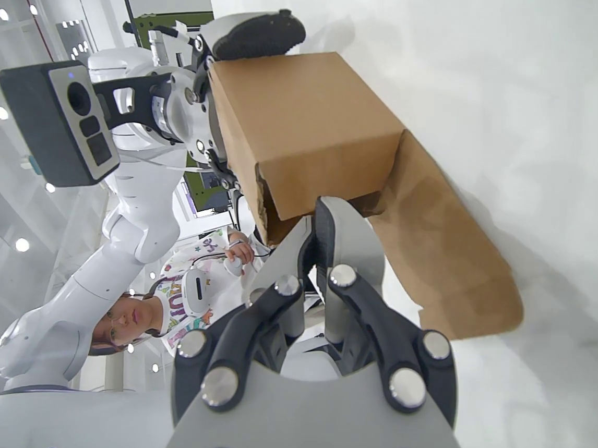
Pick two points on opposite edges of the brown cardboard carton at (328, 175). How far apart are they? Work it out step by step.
Physical size ~ 20.8 cm
Edge pixels: (232, 61), (464, 337)
Size in the image = sqrt((464 - 232)**2 + (337 - 61)**2) = 361 px
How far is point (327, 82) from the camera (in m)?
0.142
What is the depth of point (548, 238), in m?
0.082
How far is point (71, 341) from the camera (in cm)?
42.4
